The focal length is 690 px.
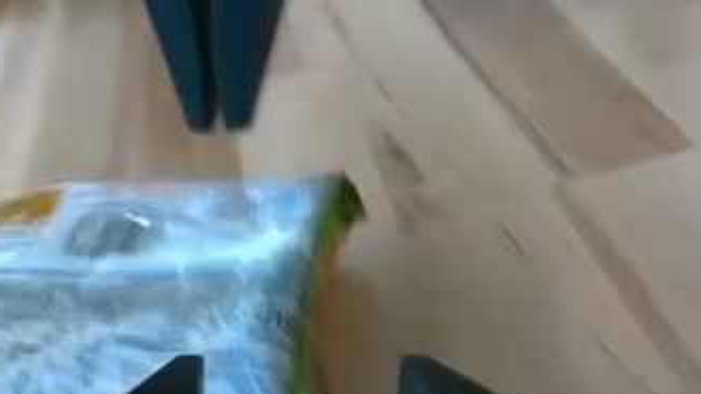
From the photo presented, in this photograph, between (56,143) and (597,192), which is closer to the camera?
(597,192)

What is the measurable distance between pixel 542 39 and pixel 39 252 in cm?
19.5

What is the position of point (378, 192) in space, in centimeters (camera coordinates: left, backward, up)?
(-0.8, -22.3, 0.1)

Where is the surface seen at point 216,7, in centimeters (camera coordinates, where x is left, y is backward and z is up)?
(2.6, -13.5, 3.6)

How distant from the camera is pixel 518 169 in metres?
0.22

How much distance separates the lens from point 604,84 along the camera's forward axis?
0.811 ft

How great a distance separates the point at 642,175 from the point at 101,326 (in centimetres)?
15.5

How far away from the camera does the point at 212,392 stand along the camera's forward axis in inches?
5.37

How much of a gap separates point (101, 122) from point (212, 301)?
0.16 metres

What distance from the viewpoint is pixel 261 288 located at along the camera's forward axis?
155mm

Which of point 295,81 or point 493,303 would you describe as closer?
point 493,303

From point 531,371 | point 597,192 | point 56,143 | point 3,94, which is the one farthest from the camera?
point 3,94

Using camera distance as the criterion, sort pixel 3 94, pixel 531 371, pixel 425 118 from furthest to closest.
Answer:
pixel 3 94, pixel 425 118, pixel 531 371

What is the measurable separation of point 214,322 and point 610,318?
0.10 meters

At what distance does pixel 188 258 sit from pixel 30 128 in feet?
0.55

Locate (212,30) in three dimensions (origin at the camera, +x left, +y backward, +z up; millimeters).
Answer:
(28, -138, 33)

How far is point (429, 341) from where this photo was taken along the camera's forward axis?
0.578 ft

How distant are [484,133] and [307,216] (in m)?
0.09

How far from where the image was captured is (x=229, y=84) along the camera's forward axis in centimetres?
14.0

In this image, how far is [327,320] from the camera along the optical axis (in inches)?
7.31

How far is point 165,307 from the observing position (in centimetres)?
15.6

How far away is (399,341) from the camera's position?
0.582 ft

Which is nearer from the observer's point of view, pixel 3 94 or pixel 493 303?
pixel 493 303
